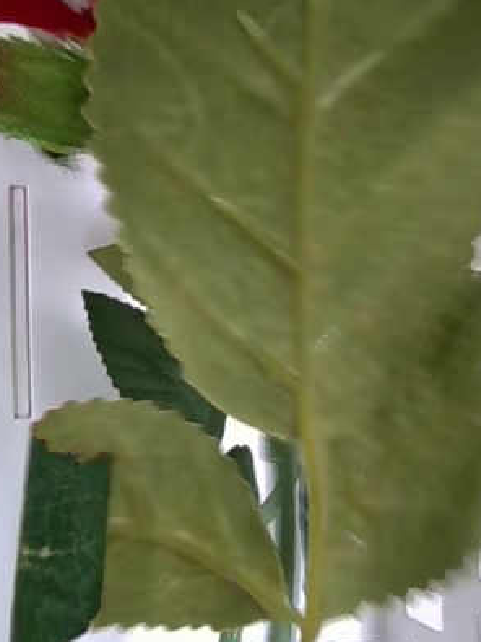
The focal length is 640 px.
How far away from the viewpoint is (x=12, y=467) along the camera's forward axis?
0.201 metres

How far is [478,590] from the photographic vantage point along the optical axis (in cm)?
20.3

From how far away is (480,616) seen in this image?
0.202 m

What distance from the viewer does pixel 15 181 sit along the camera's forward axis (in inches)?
8.34

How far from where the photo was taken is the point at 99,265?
21.8 cm

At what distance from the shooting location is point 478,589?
0.202 metres

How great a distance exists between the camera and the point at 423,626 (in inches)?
8.89

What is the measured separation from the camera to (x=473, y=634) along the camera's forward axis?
0.204 meters
